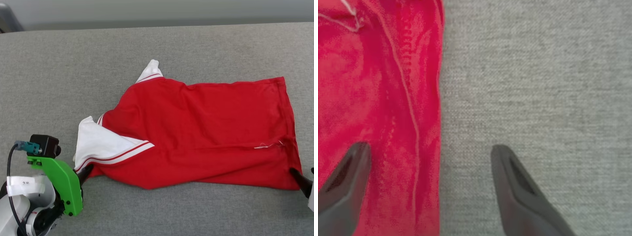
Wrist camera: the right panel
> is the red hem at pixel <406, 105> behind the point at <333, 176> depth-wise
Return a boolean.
True
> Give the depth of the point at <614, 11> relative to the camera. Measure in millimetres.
123 mm.
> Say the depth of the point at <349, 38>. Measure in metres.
0.113 m.
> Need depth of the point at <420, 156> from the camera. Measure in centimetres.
11.4 cm.
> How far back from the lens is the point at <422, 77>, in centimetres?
11.4 cm.
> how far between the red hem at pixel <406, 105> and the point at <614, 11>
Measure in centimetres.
8.4 cm.
